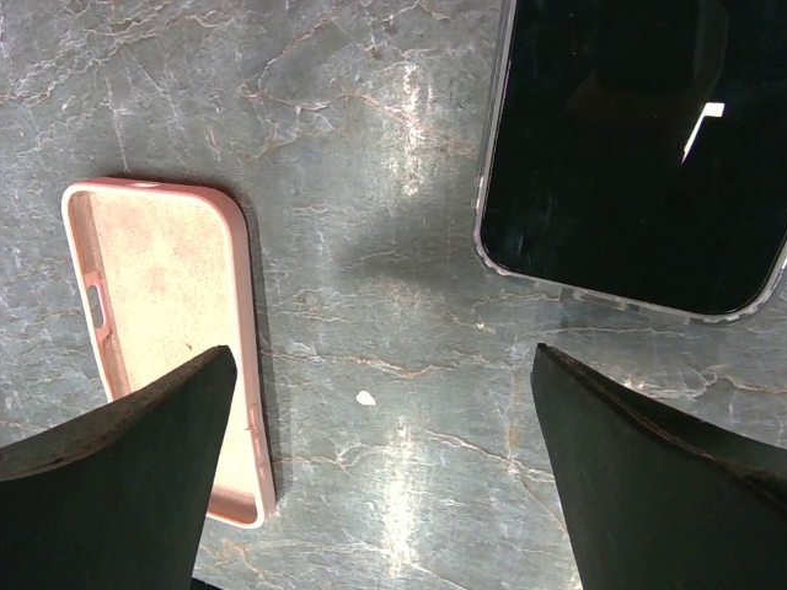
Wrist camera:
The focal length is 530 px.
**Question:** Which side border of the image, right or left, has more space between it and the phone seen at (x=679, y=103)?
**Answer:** Left.

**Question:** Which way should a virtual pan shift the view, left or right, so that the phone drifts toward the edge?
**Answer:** Left.

